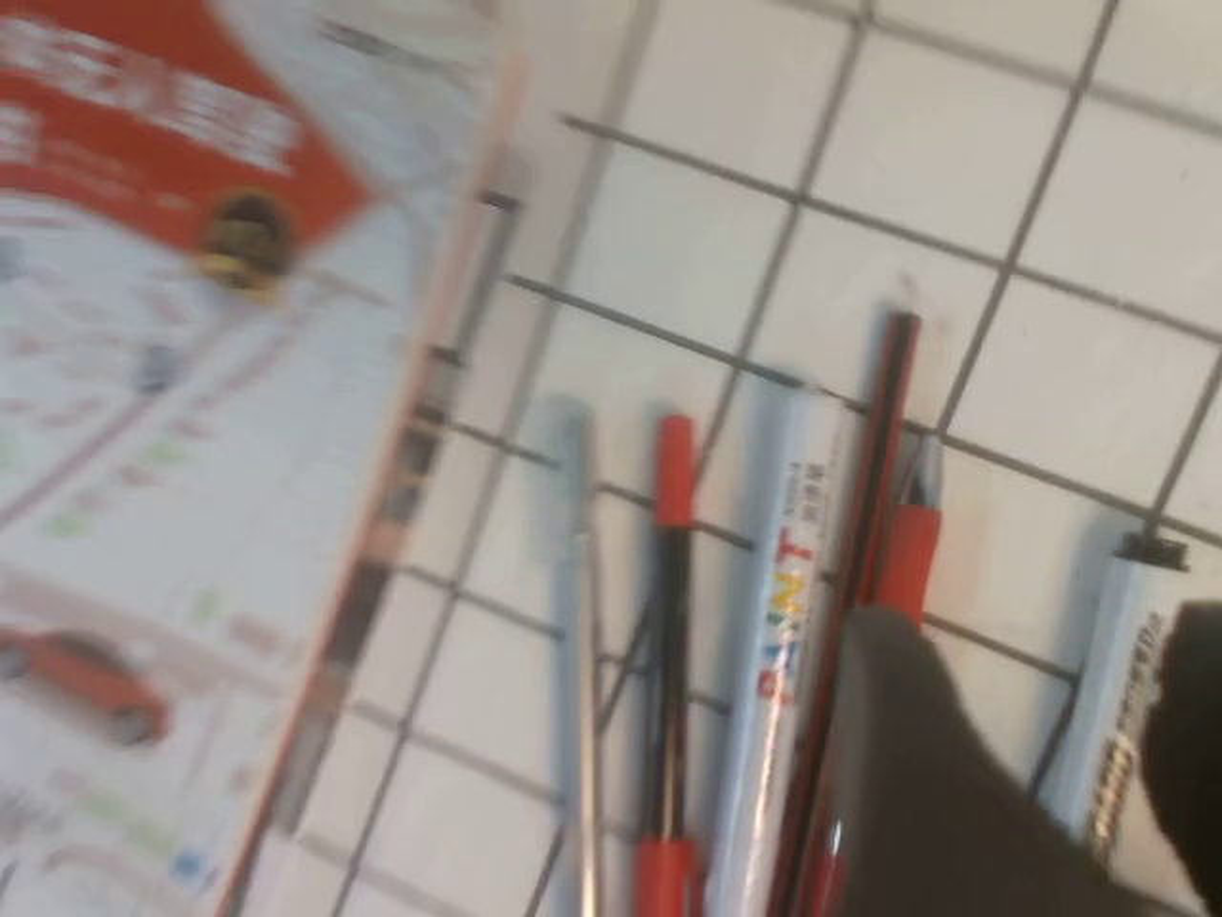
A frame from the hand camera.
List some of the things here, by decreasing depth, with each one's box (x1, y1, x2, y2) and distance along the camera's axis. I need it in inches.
- book: [0, 0, 523, 917], 11.0 in
- silver pen: [559, 409, 603, 917], 11.0 in
- red and black pen: [634, 415, 703, 917], 10.8 in
- white paint marker: [706, 390, 840, 917], 10.1 in
- red pen: [871, 434, 943, 627], 10.1 in
- white paint marker: [1043, 533, 1186, 894], 9.7 in

